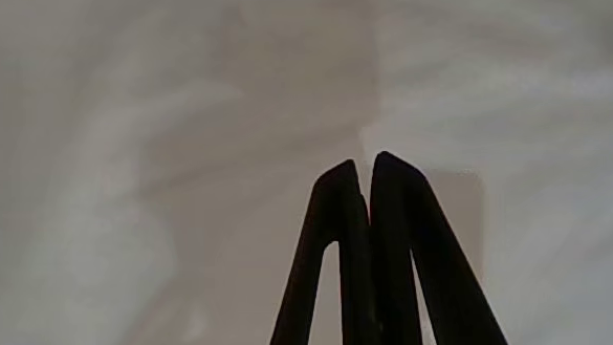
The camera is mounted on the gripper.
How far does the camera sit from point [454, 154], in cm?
24.8 centimeters.
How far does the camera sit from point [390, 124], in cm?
26.0 centimeters.
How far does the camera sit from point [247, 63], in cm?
29.1 centimeters.
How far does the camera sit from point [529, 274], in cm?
22.7 centimeters.
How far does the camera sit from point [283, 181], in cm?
27.2 centimeters.
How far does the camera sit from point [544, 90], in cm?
24.1 centimeters.
